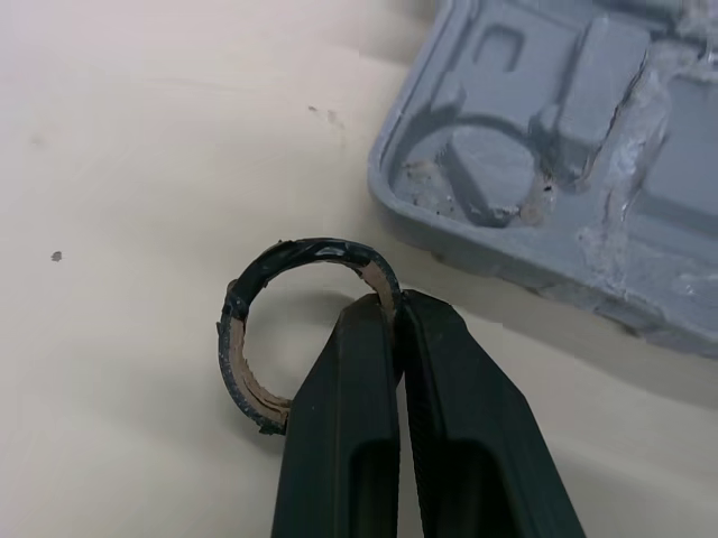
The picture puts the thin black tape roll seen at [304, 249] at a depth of 3.7 inches.
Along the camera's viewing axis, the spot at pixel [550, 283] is 4.1 inches out.
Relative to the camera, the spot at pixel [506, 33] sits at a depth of 5.5 inches.
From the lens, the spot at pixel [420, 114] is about 4.8 inches away.
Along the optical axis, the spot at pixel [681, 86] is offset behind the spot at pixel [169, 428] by 1.2 inches.
